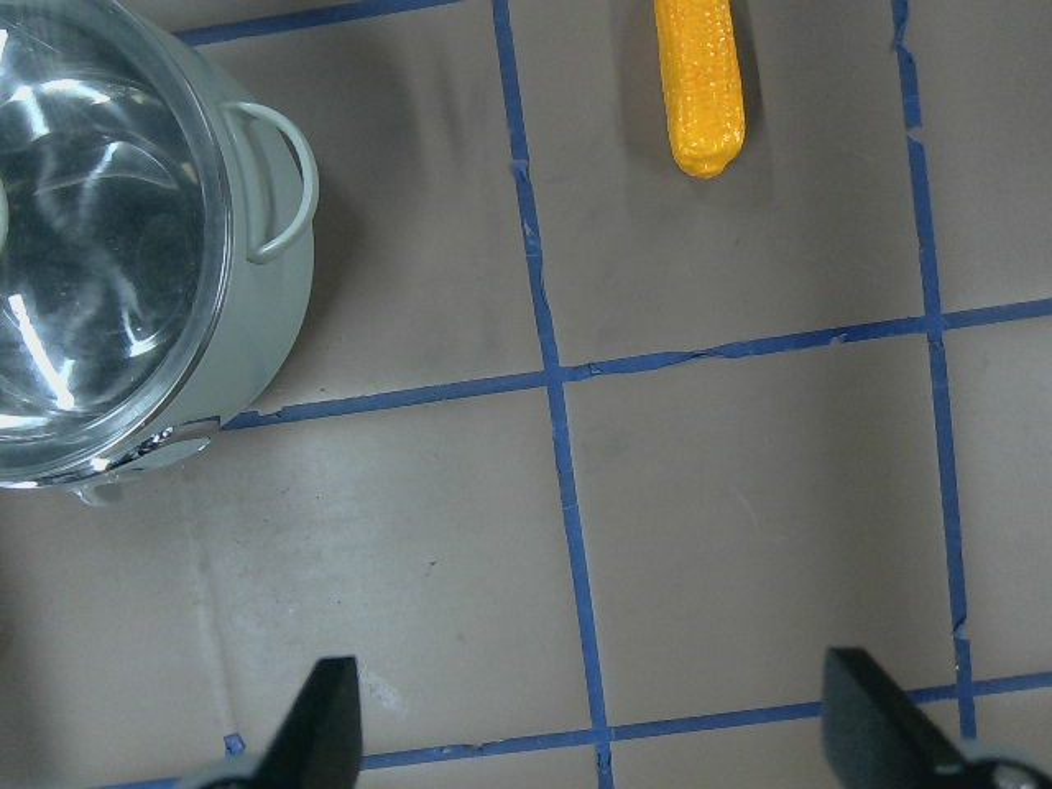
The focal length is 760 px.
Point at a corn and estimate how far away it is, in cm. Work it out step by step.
Position in the image: (699, 83)
Edge pixels: (663, 91), (743, 83)
Span in the image = √((743 − 663)² + (91 − 83)²) = 80 px
Real span ≈ 4.4 cm
Distance = focal length × real span / span in the image = 760 × 4.4 / 80 = 41.8 cm
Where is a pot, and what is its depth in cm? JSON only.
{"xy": [115, 247], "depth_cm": 38.8}
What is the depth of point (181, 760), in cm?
50.9
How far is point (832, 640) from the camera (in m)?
0.486
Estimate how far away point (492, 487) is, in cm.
48.4
